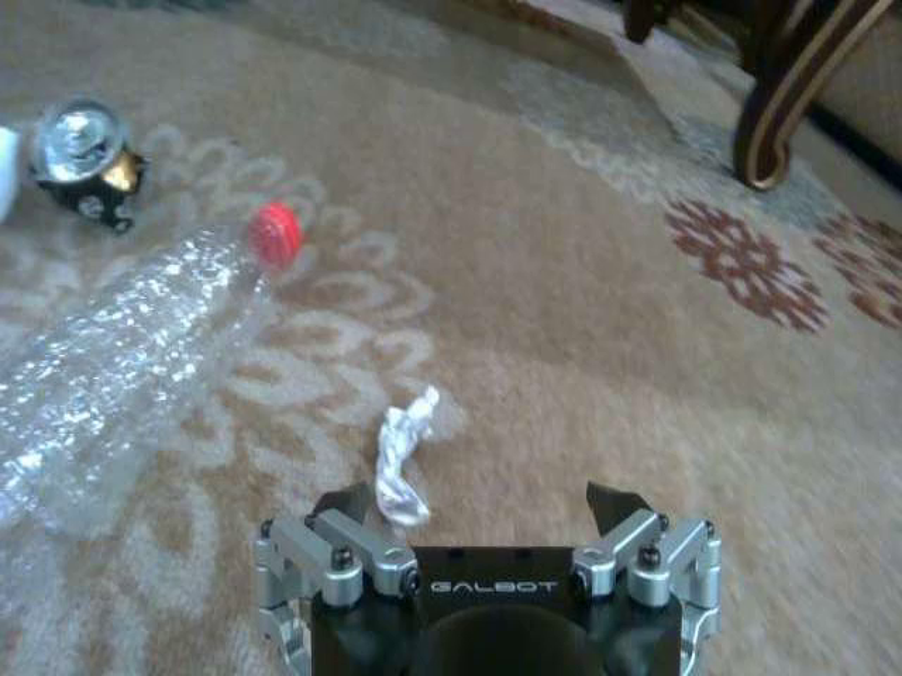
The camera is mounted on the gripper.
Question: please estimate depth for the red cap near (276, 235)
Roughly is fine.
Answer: The camera is 0.30 meters from the red cap near (276, 235).

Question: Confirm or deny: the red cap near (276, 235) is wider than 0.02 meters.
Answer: Yep

